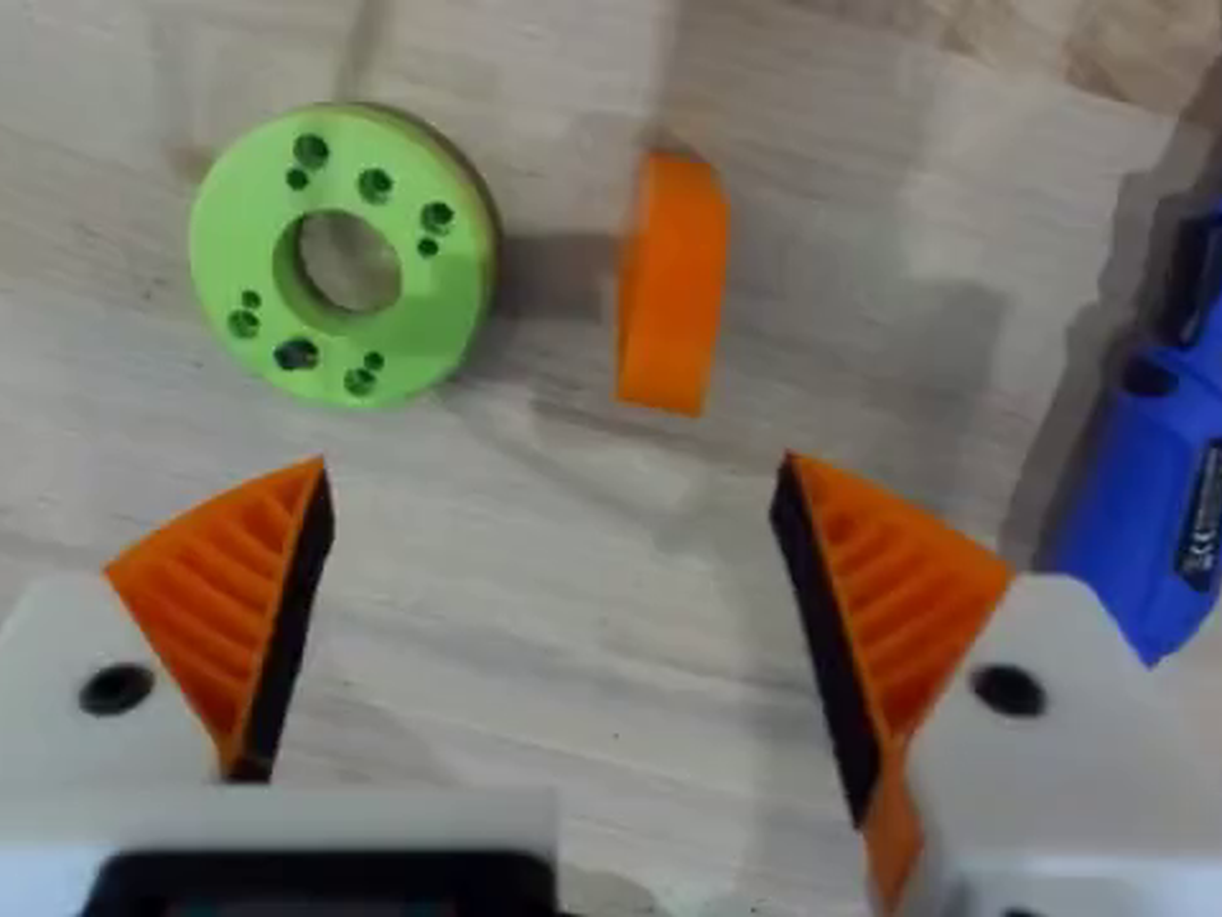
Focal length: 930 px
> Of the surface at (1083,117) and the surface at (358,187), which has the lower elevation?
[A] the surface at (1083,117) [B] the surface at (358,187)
A
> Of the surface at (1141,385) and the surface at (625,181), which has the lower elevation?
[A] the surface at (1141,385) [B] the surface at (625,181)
B
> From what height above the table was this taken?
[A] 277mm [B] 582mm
A
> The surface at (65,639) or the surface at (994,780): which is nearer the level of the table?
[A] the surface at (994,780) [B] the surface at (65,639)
B
